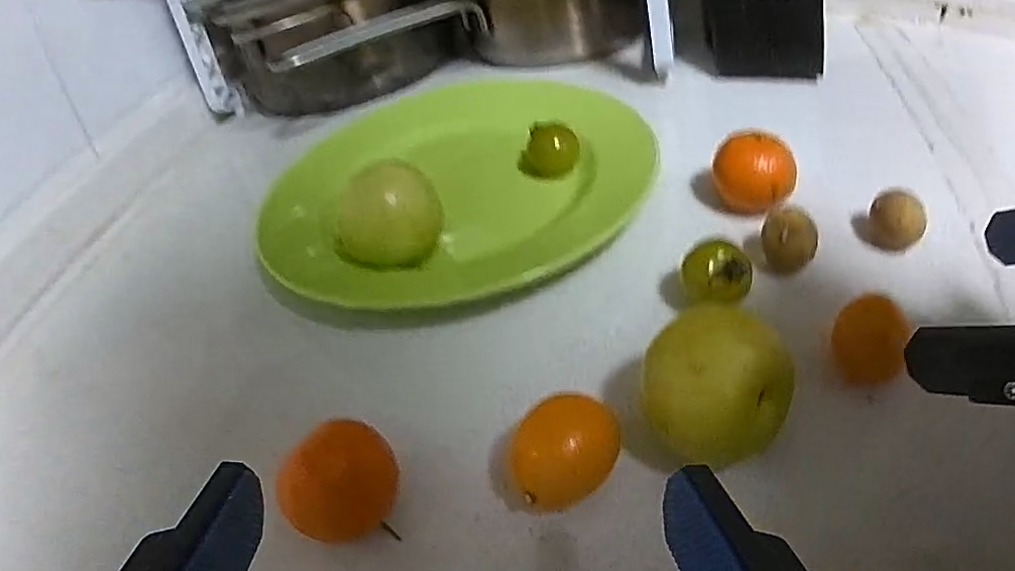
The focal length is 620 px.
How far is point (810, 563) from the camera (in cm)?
15.2
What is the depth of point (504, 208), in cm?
31.3
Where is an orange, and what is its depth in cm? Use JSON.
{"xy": [342, 475], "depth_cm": 17.9}
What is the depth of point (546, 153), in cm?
31.5
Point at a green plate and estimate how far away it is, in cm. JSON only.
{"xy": [516, 229], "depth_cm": 29.7}
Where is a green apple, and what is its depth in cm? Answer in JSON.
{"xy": [717, 375], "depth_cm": 16.3}
